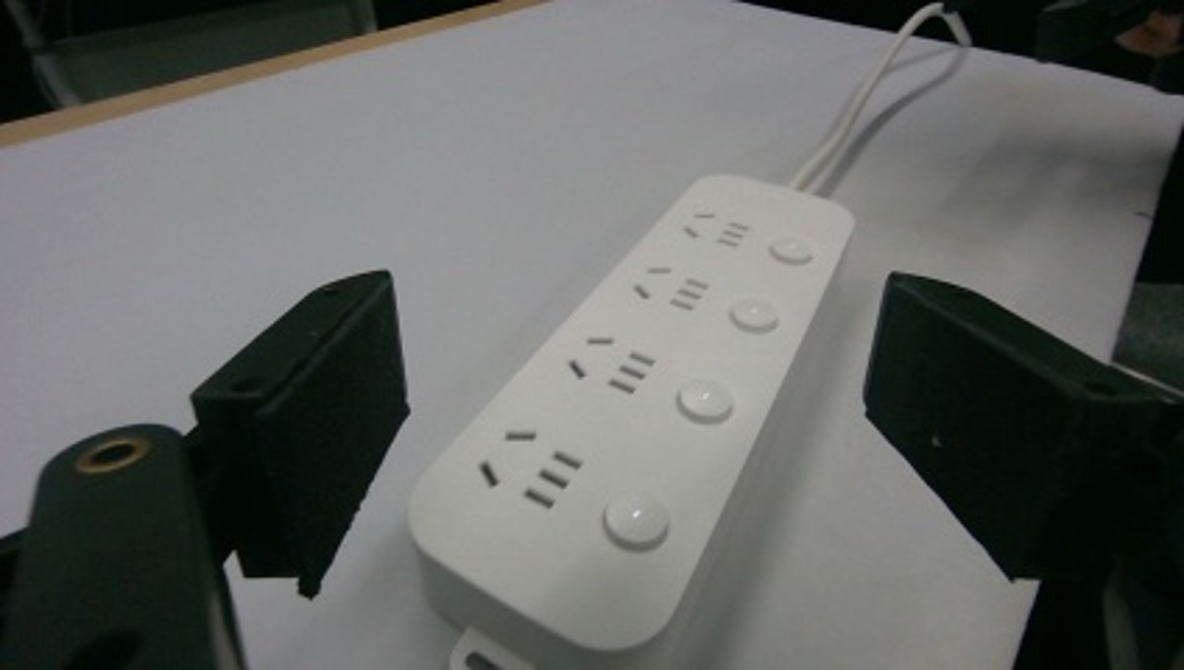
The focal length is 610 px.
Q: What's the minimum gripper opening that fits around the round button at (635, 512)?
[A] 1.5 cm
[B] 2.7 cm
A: [A] 1.5 cm
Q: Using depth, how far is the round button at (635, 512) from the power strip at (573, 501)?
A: 1.5 cm.
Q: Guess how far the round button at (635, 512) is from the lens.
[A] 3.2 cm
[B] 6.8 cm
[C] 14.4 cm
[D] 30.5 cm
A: [C] 14.4 cm
